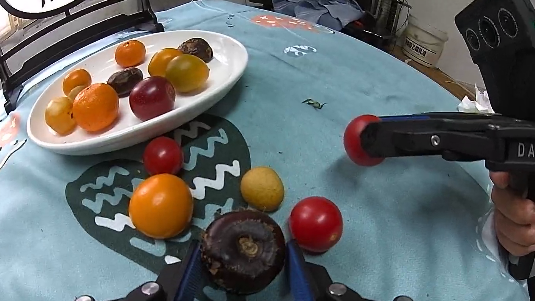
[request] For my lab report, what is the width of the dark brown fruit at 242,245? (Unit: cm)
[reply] 4cm.
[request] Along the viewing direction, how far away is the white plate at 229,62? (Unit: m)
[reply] 0.24m.
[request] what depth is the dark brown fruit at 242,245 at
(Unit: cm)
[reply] 11cm.
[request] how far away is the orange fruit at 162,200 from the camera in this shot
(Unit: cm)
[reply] 12cm.
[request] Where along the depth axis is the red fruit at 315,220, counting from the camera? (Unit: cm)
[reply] 11cm.
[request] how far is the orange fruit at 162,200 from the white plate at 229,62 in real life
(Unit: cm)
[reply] 20cm.
